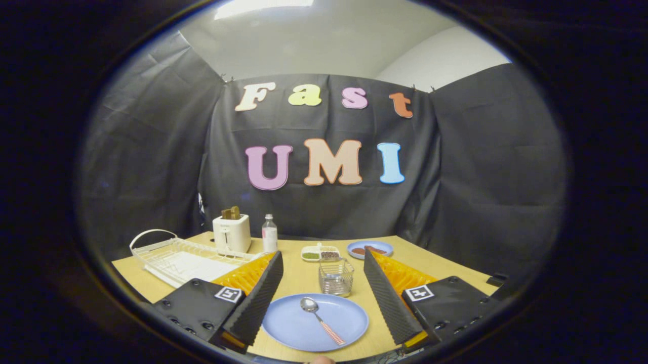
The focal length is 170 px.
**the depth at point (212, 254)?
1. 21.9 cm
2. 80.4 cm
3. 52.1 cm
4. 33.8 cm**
3.

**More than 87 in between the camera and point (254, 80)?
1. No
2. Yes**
1.

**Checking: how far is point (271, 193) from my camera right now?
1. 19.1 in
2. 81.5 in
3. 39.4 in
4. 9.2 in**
3.

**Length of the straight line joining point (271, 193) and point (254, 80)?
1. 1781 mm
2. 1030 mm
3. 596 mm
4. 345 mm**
2.

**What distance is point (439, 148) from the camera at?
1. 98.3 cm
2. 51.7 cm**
1.

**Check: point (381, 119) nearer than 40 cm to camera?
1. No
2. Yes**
1.

